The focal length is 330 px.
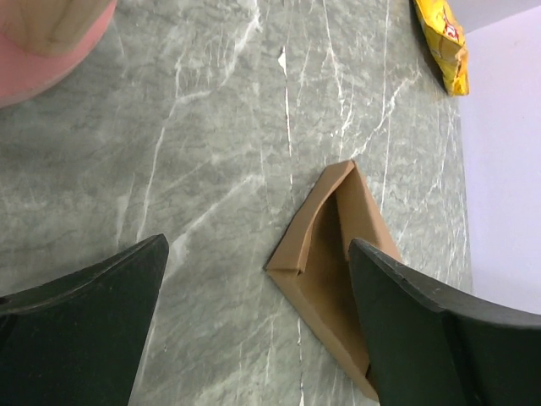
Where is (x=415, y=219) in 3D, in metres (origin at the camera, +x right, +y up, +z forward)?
(0.218, -0.021, 0.493)

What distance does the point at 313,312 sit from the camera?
269 millimetres

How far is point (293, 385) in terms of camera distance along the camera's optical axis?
10.85 inches

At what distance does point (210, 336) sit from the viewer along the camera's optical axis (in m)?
0.219

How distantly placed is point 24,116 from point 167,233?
3.64 inches

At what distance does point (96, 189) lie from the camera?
0.569 feet

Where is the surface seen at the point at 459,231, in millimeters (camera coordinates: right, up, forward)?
(383, -53, 663)

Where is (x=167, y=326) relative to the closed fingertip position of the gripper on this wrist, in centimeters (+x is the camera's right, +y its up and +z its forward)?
(-5.5, -5.5, 4.8)

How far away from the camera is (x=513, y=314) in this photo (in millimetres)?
69

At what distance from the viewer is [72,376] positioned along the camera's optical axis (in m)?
0.080

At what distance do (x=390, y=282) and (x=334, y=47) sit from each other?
32.6 centimetres

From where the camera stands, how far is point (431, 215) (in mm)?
547

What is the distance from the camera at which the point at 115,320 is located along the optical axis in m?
0.101

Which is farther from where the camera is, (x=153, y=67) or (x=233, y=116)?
(x=233, y=116)

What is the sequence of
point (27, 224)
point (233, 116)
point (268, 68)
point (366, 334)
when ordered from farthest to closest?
point (268, 68), point (233, 116), point (27, 224), point (366, 334)

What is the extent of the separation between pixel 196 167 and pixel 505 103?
0.765 metres

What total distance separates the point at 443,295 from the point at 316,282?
0.646 feet

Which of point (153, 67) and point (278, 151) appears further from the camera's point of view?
point (278, 151)

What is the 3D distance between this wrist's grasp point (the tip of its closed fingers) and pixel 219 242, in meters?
0.086

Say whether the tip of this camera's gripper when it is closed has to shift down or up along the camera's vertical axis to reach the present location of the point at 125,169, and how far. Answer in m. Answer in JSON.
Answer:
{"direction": "up", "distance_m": 0.038}

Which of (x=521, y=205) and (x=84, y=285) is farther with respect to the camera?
(x=521, y=205)

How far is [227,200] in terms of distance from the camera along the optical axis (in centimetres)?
23.7

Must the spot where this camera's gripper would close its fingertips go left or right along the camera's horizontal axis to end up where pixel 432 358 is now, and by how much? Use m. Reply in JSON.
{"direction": "right", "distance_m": 0.042}

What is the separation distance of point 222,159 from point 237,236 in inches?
2.23

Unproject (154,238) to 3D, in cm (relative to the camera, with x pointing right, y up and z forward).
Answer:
(-4.8, -1.4, 13.9)

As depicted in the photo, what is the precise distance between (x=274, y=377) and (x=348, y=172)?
0.180 meters

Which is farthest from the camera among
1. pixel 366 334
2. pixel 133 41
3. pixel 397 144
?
pixel 397 144
